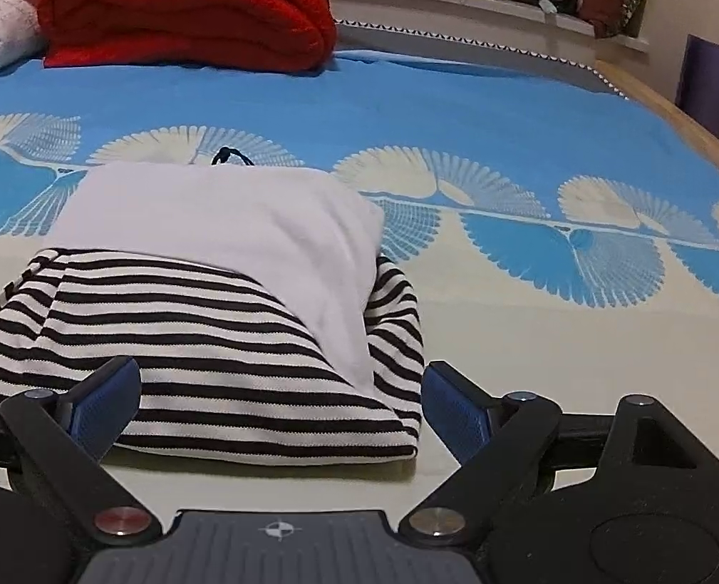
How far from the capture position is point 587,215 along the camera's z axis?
639mm

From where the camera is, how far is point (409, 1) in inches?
50.53

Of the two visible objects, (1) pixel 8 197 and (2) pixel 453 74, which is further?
(2) pixel 453 74

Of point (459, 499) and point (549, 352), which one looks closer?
point (459, 499)

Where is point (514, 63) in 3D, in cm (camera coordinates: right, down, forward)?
(41.1, -56.6, 123.2)

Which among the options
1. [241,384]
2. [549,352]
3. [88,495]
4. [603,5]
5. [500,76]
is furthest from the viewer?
[603,5]

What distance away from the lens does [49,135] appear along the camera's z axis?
0.613 metres

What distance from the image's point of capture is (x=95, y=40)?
0.838 metres

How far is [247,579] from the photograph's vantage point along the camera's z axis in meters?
0.050

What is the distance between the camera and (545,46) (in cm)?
135.7

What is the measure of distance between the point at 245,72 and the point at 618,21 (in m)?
1.107

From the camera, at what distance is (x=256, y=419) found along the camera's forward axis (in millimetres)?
289

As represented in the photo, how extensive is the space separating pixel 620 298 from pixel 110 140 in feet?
2.115

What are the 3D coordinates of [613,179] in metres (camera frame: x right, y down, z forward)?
(0.398, -0.162, 0.748)

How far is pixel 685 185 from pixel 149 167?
826mm

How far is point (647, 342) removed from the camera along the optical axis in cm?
46.0

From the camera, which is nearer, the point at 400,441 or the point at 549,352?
the point at 400,441

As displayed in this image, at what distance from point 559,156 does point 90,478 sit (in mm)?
835

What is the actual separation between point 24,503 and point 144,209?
359 mm

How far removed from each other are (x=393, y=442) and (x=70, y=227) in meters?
0.274

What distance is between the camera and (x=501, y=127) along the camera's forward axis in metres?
0.847

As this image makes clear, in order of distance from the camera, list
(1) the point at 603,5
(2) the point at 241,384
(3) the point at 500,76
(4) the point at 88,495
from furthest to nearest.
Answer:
(1) the point at 603,5 > (3) the point at 500,76 > (2) the point at 241,384 > (4) the point at 88,495

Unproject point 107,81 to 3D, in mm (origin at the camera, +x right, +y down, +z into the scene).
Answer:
(-430, -362, 797)
